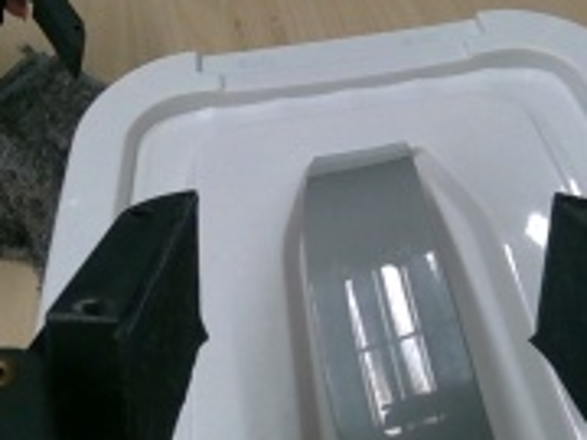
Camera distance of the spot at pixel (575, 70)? About 21.6 centimeters
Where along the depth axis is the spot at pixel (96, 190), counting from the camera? About 19.9 centimeters
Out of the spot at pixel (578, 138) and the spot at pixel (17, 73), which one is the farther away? The spot at pixel (17, 73)
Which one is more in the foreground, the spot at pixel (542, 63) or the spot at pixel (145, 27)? The spot at pixel (542, 63)
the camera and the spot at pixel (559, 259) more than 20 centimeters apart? Nope
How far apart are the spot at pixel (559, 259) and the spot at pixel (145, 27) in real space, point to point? About 42.0 centimeters
